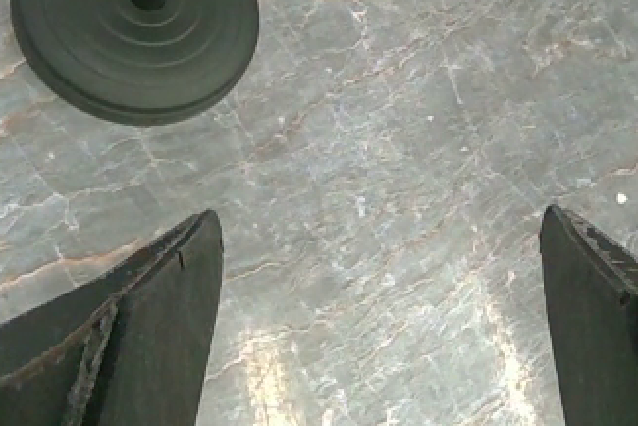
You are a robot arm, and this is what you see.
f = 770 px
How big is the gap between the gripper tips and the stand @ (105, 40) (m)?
That's about 0.234 metres.
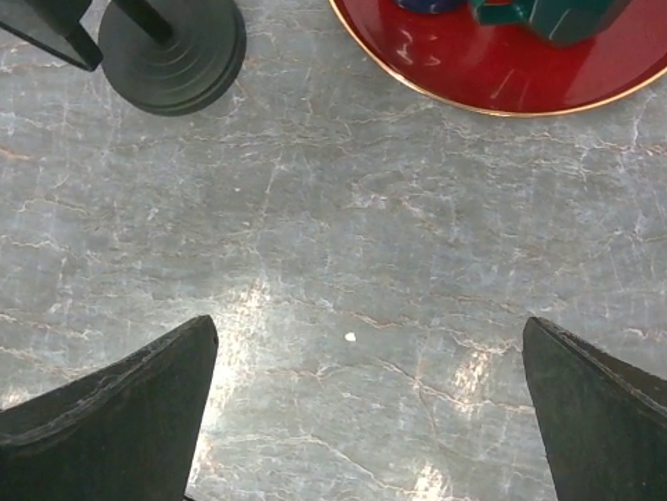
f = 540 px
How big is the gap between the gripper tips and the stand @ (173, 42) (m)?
That's about 0.330 metres.
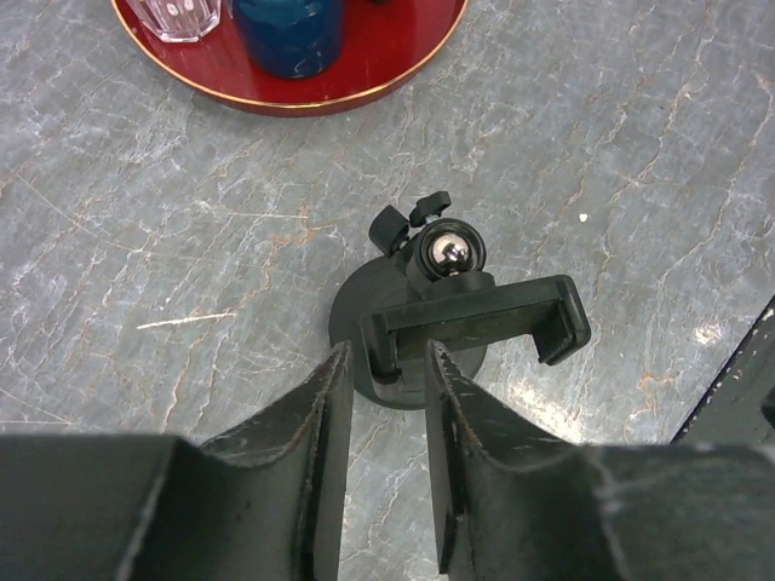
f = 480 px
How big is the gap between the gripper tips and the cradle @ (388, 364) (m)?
That's about 0.005 metres.
